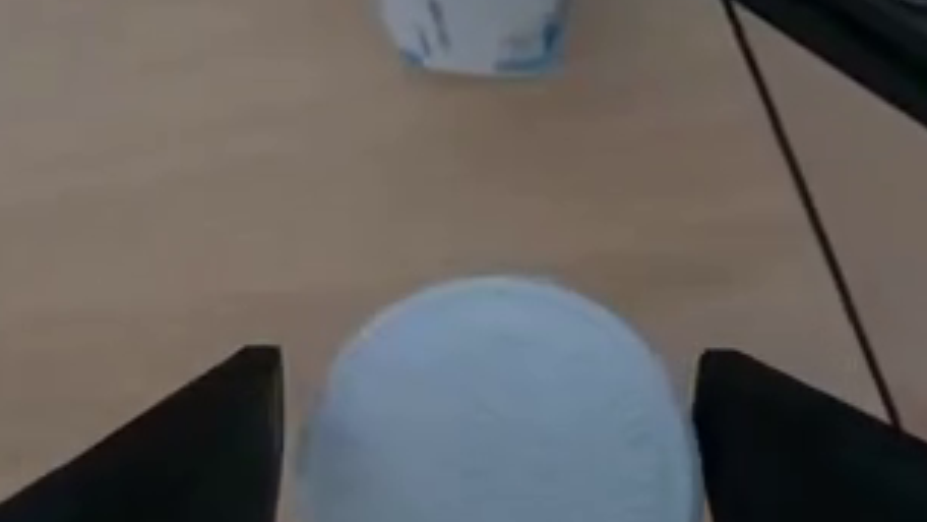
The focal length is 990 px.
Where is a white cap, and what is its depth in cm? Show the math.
Pixel: (501, 471)
Edge pixels: (297, 486), (702, 486)
Size in pixels = 702 − 297 = 405 px
Physical size ≈ 4.0 cm
Depth = focal length × physical size ÷ size in pixels = 990 × 4.0 ÷ 405 = 9.8 cm
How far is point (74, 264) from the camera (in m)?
0.221
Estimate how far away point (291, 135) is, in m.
0.221
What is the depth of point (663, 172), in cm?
20.5
